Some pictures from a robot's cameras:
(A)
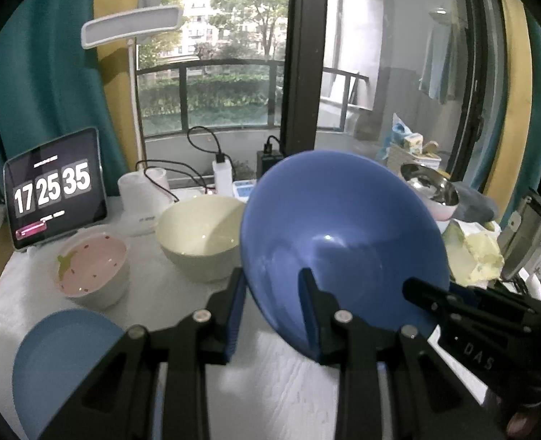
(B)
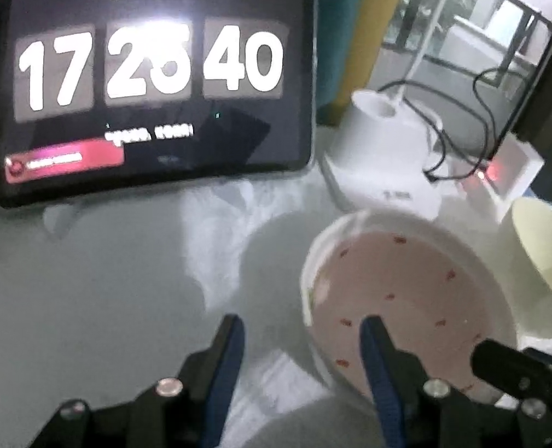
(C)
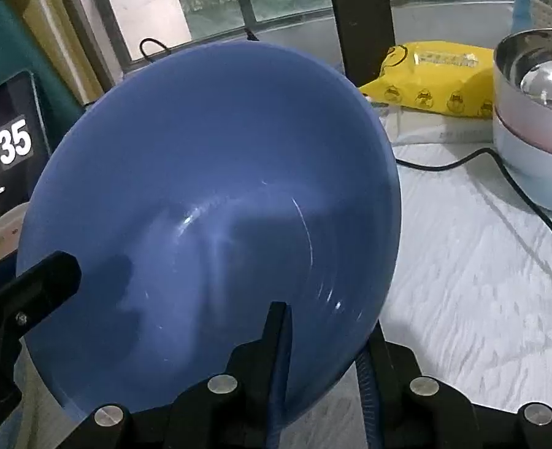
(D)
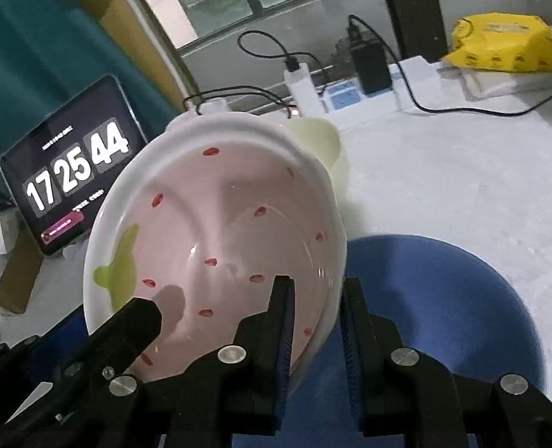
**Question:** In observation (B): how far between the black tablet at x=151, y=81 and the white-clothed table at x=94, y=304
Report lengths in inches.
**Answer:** 5.7

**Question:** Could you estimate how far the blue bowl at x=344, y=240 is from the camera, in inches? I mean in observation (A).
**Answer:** 8.1

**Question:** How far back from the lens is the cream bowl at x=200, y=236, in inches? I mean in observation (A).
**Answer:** 11.9

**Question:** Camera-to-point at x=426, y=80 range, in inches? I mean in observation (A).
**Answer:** 19.8

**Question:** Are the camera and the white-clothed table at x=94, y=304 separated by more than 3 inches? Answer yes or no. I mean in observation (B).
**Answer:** Yes.

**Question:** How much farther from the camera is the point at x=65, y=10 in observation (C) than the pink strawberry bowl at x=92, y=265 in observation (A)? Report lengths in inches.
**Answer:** 5.6

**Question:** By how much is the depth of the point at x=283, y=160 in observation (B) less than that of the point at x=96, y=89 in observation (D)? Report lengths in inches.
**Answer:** 7.0

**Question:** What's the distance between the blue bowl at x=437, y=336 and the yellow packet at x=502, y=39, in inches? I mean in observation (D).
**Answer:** 13.1

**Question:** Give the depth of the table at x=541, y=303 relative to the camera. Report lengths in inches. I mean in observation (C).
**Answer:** 7.0

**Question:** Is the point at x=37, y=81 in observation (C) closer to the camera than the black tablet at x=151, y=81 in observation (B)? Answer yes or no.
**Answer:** No.

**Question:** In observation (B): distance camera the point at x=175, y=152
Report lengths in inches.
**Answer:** 8.6

